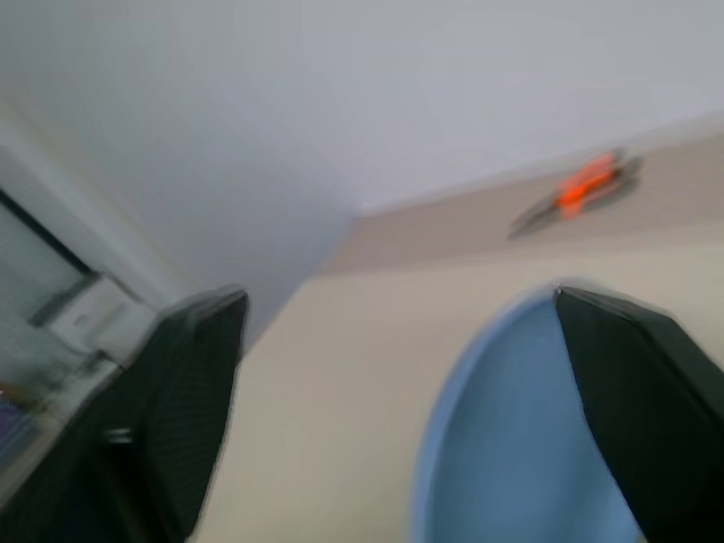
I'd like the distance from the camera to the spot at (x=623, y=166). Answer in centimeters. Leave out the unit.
52.8
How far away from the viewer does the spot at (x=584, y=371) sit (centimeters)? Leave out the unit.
9.0
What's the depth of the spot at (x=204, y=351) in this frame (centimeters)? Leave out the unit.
7.3
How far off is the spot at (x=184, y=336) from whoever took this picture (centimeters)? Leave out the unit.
6.8
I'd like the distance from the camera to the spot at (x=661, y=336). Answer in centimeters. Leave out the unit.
6.9
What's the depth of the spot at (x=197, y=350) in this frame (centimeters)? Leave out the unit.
7.0
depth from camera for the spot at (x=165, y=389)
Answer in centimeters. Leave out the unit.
6.0
